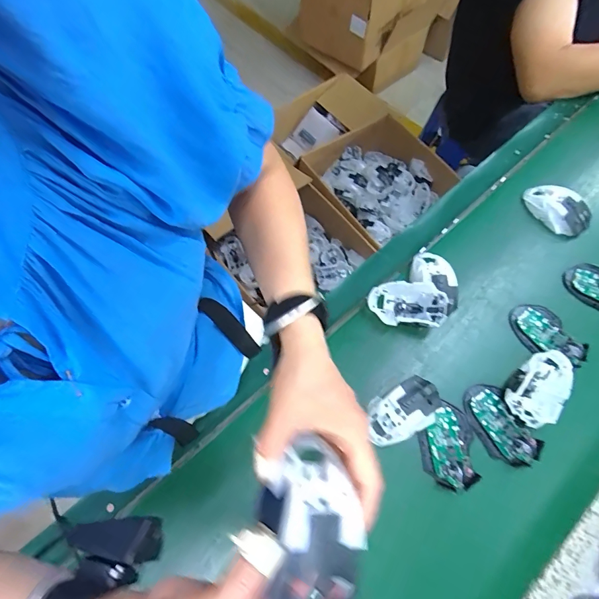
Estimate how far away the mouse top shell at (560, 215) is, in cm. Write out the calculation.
Edges: (529, 188), (583, 232)
Physical span ≈ 12.4 cm
Span in the image = √((583 − 529)² + (232 − 188)²) = 70 px
Focal length ≈ 370 px
Distance from the camera = focal length × physical span / span in the image = 370 × 12.4 / 70 = 65.5 cm
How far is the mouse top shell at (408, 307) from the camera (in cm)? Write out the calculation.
Edges: (366, 299), (450, 303)
Physical span ≈ 13.1 cm
Span in the image = √((450 − 366)² + (303 − 299)²) = 84 px
Distance from the camera = focal length × physical span / span in the image = 370 × 13.1 / 84 = 57.7 cm
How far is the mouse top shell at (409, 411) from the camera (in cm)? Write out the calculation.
Edges: (369, 435), (438, 392)
Physical span ≈ 11.3 cm
Span in the image = √((438 − 369)² + (435 − 392)²) = 81 px
Distance from the camera = focal length × physical span / span in the image = 370 × 11.3 / 81 = 51.6 cm
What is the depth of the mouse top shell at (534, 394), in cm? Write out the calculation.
Edges: (538, 352), (538, 428)
Physical span ≈ 10.9 cm
Span in the image = 428 − 352 = 76 px
Distance from the camera = focal length × physical span / span in the image = 370 × 10.9 / 76 = 53.1 cm
